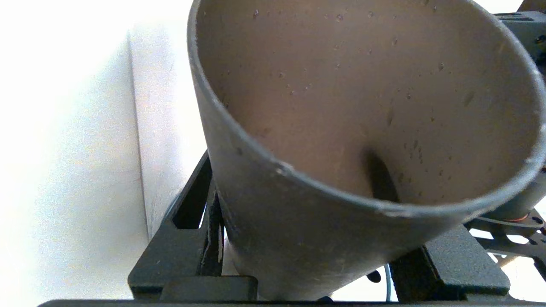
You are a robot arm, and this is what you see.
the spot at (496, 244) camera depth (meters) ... 0.311
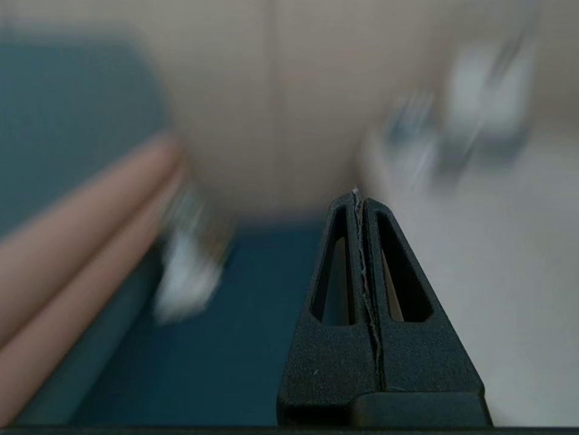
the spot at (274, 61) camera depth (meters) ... 1.256
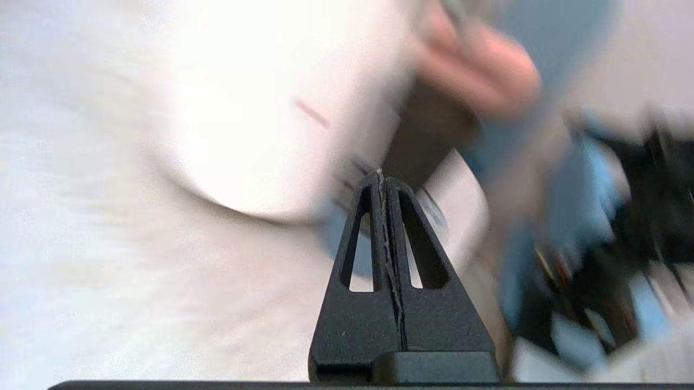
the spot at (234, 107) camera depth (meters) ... 0.293
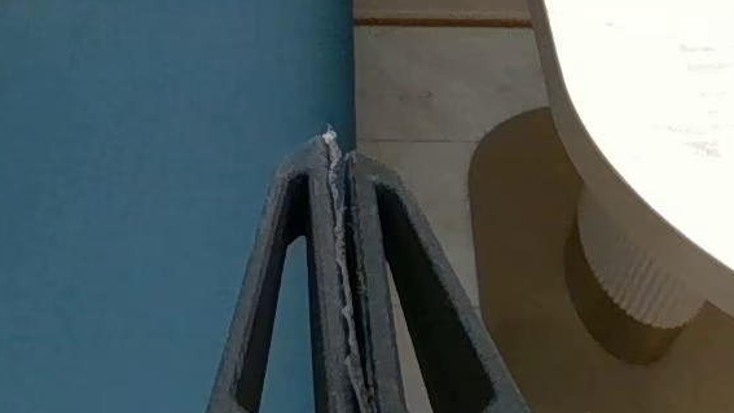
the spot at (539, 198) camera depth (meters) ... 1.433
